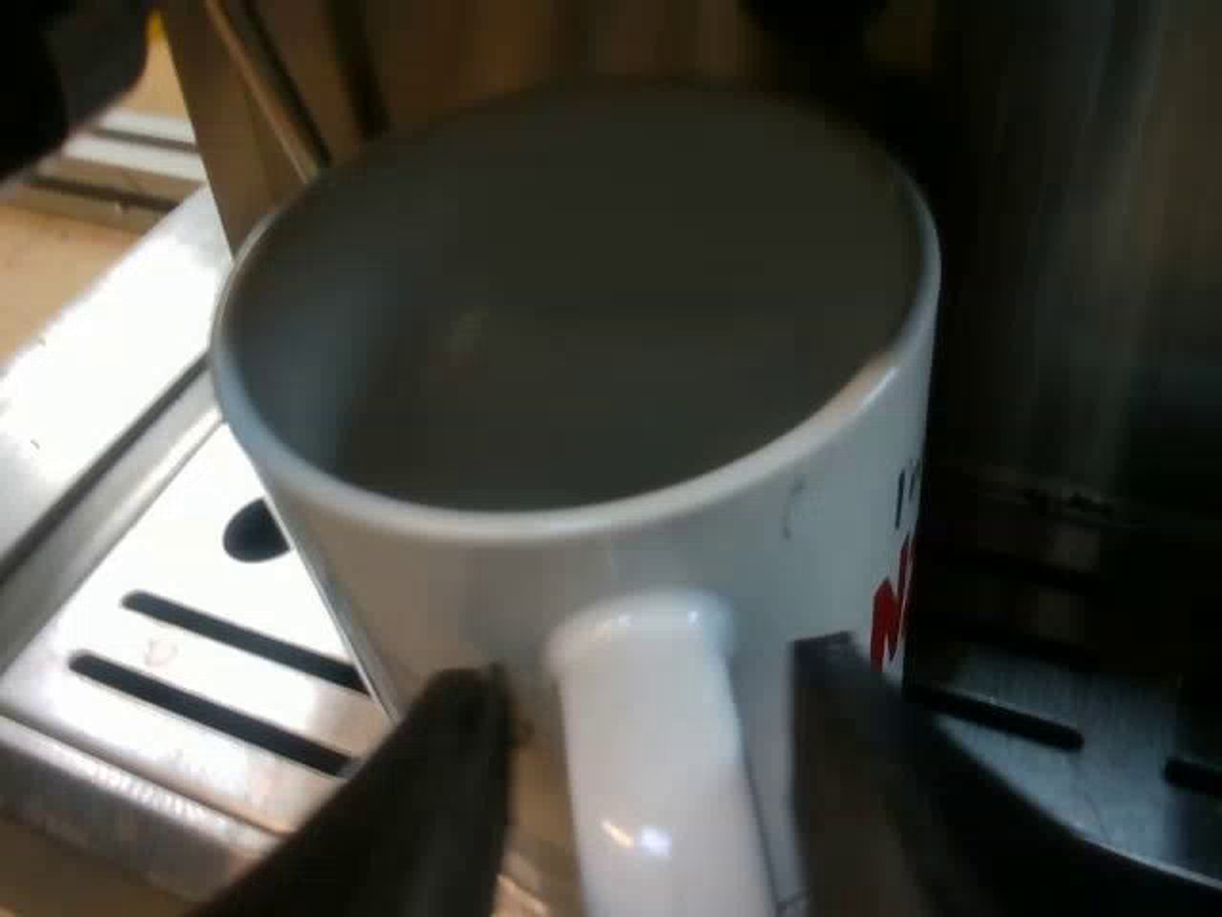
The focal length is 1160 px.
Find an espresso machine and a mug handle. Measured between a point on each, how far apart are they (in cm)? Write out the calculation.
Espresso machine: at (1054, 125), depth ≈ 17.7 cm
Mug handle: at (663, 812), depth ≈ 10.1 cm
Difference across the image ≈ 10.3 cm
Depth difference = 17.7 − 10.1 = 7.6 cm
Total distance = √(difference across the image² + depth difference²) = √(10.3² + 7.6²) = 12.8 cm
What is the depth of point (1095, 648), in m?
0.206
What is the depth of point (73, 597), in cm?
24.3
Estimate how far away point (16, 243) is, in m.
0.443
